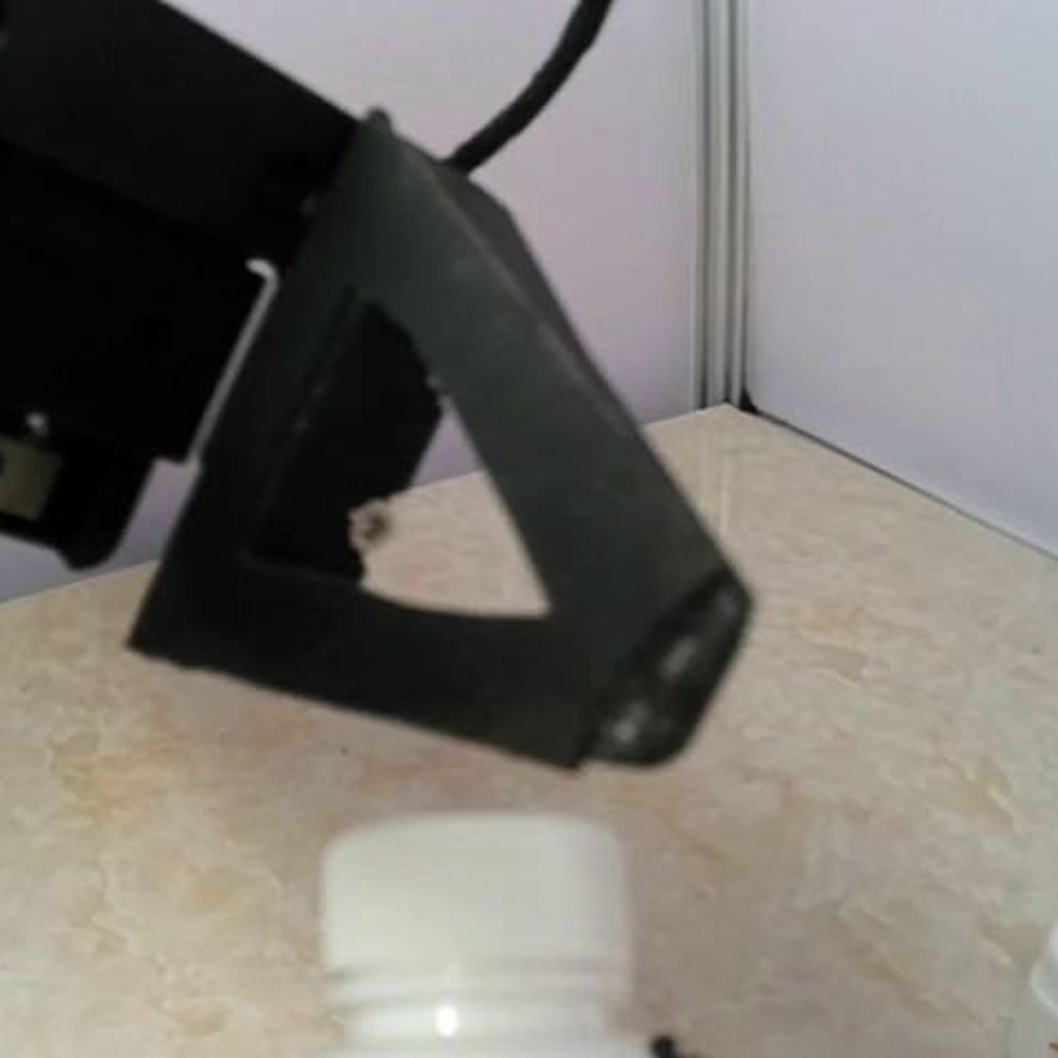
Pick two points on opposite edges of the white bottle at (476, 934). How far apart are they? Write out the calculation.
Physical size ≈ 2.4 cm
Endpoints: (322, 934), (631, 934)
Size in the image = 631 - 322 = 309 px
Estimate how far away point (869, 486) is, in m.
0.766
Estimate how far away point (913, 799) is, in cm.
47.9
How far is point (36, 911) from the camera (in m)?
0.453
